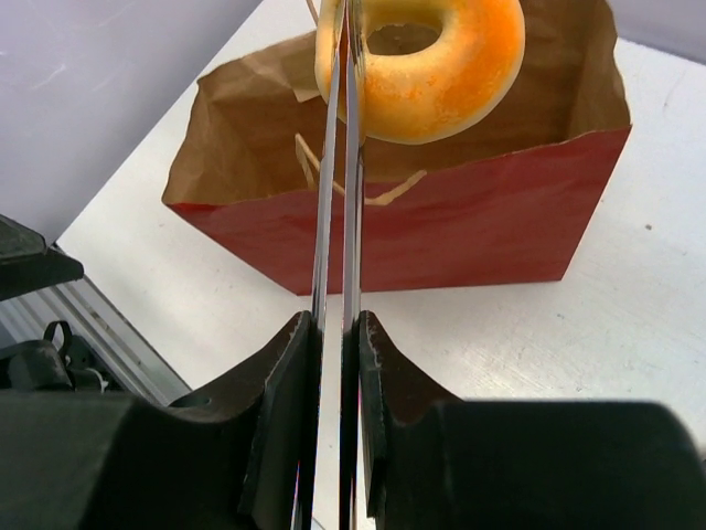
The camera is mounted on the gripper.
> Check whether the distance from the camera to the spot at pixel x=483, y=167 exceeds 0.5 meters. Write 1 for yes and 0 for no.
0
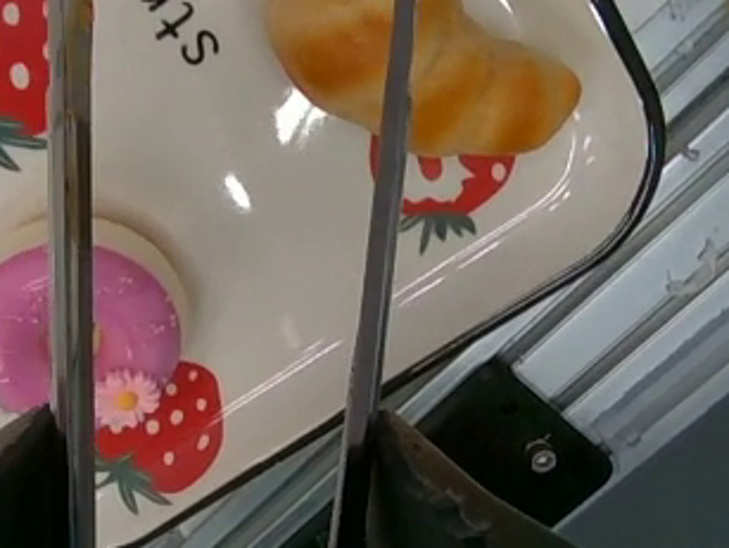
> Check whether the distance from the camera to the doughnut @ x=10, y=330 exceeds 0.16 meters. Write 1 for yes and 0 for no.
1
